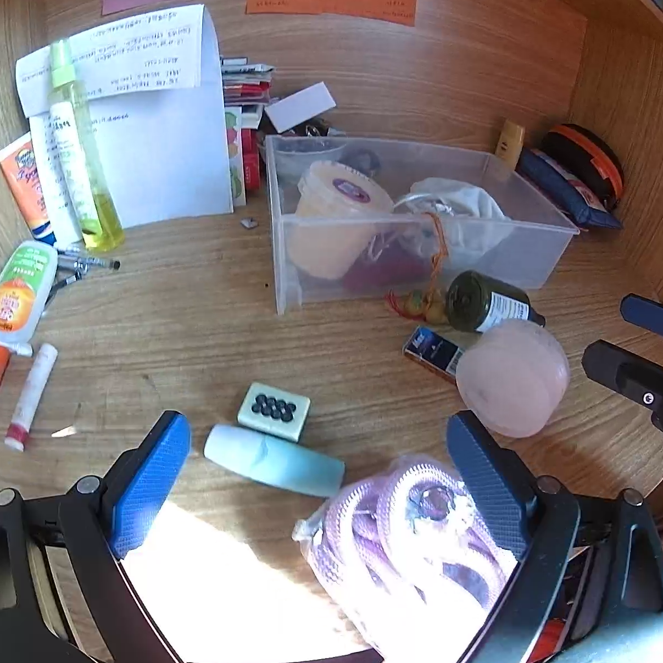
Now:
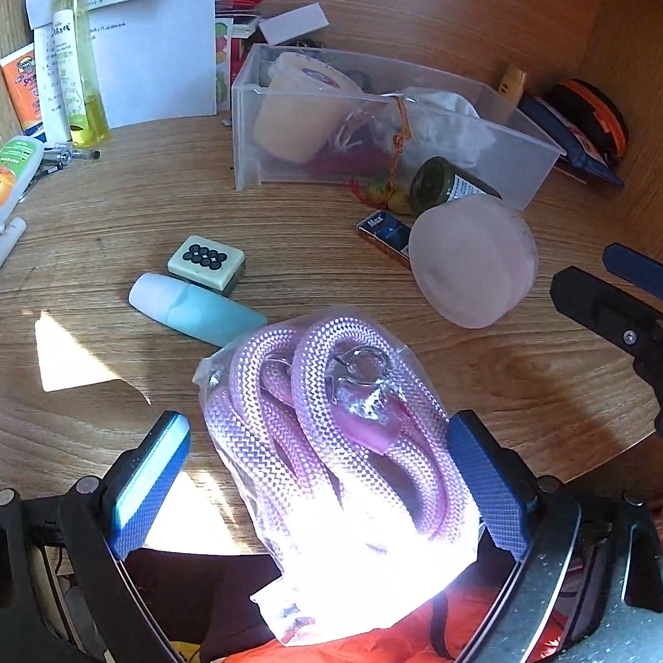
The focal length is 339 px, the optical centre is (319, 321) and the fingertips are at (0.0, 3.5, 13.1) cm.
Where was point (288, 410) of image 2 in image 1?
[376, 546]
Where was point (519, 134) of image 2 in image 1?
[539, 226]
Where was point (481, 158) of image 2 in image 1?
[502, 245]
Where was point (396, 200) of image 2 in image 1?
[434, 313]
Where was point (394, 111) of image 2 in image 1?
[428, 226]
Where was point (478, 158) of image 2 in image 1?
[500, 244]
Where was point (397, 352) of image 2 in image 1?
[460, 486]
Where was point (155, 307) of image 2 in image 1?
[237, 463]
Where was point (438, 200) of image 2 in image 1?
[477, 319]
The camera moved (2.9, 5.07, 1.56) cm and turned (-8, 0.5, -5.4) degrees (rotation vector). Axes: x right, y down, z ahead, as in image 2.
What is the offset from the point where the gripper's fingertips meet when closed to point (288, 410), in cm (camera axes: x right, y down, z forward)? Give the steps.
Same point in image 1: (376, 546)
Lens distortion: too large to triangulate
Depth by eye ≈ 11.2 cm
Right of the camera = (x − centre x) × depth / focal length = (288 − 319) × 11.2 / 339 = -1.0 cm
Down from the camera = (y − centre y) × depth / focal length = (410 − 321) × 11.2 / 339 = 2.9 cm
From the fingertips = (right, down, depth) − fingertips = (-1.0, 2.9, 11.2) − (0.0, 3.5, 13.1) = (-1.0, -0.6, -1.9) cm
Between the fingers? yes
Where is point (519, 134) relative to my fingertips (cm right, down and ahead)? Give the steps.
Same point in image 1: (539, 226)
Lens distortion: too large to triangulate
Depth by eye ≈ 18.5 cm
Right of the camera ≈ 14.4 cm
Down from the camera ≈ -13.5 cm
From the fingertips = (right, down, depth) − fingertips = (14.4, -13.5, 18.5) − (0.0, 3.5, 13.1) = (14.4, -17.0, 5.4) cm
Between the fingers? no
